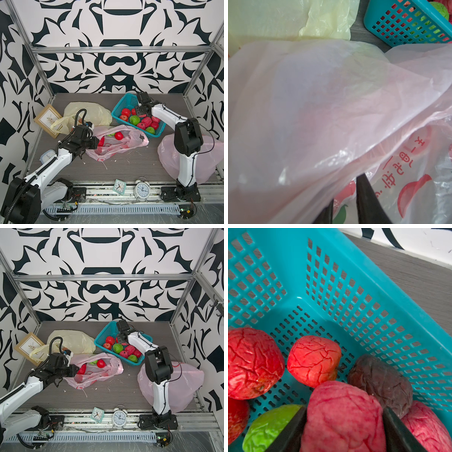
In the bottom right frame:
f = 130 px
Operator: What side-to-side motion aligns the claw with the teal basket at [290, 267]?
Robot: Left 70 mm
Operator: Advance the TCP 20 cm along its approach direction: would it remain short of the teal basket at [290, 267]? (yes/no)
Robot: No
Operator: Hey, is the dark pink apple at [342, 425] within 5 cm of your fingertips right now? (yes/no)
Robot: Yes
